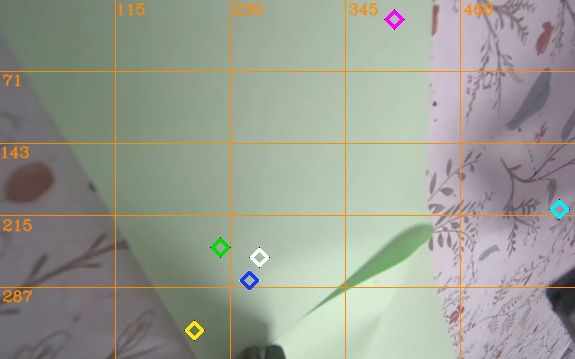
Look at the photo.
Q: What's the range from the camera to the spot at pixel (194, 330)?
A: Seen from the camera, the spot at pixel (194, 330) lies at a depth of 7.7 centimetres.
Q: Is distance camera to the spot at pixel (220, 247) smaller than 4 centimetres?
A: No.
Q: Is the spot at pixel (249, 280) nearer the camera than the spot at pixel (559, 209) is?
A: Yes.
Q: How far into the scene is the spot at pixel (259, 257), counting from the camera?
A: The depth at the spot at pixel (259, 257) is 8.1 centimetres.
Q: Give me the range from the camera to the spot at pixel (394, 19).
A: The image puts the spot at pixel (394, 19) at a depth of 8.3 centimetres.
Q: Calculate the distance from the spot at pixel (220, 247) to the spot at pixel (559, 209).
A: The distance from the spot at pixel (220, 247) to the spot at pixel (559, 209) is 25.6 centimetres.
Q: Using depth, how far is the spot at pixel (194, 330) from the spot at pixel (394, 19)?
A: The spot at pixel (194, 330) and the spot at pixel (394, 19) are 9.6 centimetres apart.
